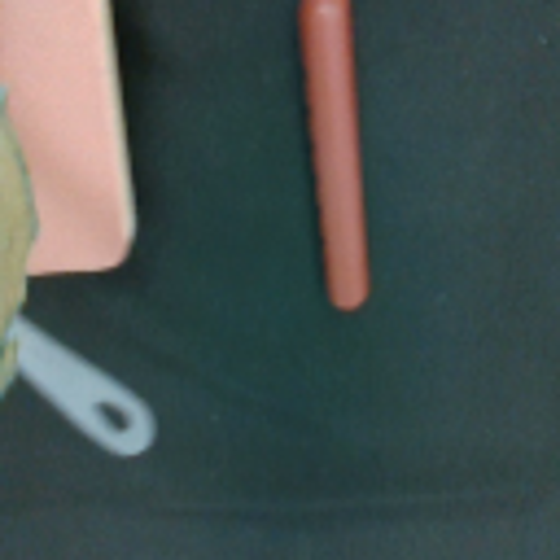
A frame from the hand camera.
Relative to the camera, the dark tabletop at (439,417) sits at a depth of 29 centimeters.
The camera sees the spot at pixel (352,325) at a depth of 27 centimeters.
In camera coordinates, the spot at pixel (409,194) has a depth of 25 centimeters.
The depth of the spot at pixel (299,518) is 32 centimeters.
Comparing the spot at pixel (185,505) and the spot at pixel (496,59), the smaller distance from the camera belongs to the spot at pixel (496,59).
The spot at pixel (277,41) is at a depth of 23 centimeters.
The distance from the camera to the spot at pixel (94,465) comes out to 30 centimeters.
